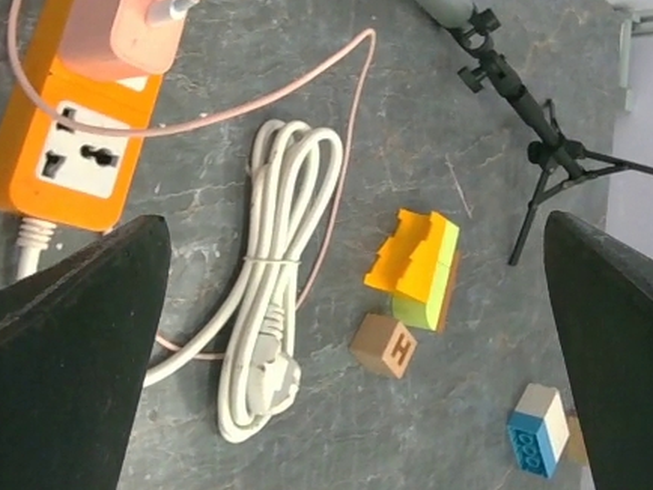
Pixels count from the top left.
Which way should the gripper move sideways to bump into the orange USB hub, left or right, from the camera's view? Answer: left
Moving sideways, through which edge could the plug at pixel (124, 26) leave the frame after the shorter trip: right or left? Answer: left
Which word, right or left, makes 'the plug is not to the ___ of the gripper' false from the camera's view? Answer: left
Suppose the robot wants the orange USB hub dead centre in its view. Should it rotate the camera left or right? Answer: left
